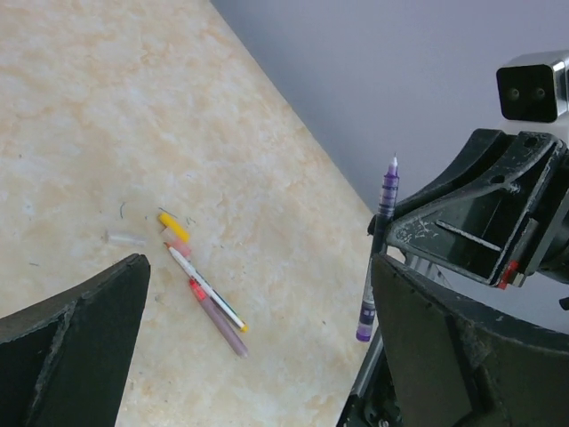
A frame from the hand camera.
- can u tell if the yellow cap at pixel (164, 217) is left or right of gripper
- That's left.
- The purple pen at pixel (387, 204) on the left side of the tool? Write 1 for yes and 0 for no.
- 0
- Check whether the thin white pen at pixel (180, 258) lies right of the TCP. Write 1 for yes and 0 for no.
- 0
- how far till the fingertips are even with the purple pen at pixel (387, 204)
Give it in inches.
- I'd say 2.7 inches.
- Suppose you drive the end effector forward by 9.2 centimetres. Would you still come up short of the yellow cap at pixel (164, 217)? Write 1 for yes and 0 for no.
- 1
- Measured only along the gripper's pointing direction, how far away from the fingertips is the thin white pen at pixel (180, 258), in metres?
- Close to 0.155 metres.
